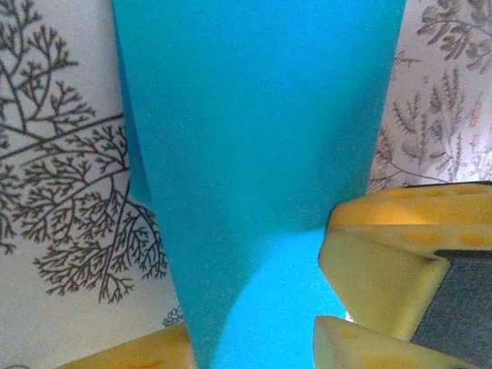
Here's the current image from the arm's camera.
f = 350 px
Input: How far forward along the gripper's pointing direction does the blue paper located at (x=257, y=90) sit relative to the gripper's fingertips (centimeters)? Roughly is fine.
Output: 3 cm
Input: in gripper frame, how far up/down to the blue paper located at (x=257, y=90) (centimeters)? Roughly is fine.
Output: up: 6 cm
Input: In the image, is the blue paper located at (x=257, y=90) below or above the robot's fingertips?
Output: above
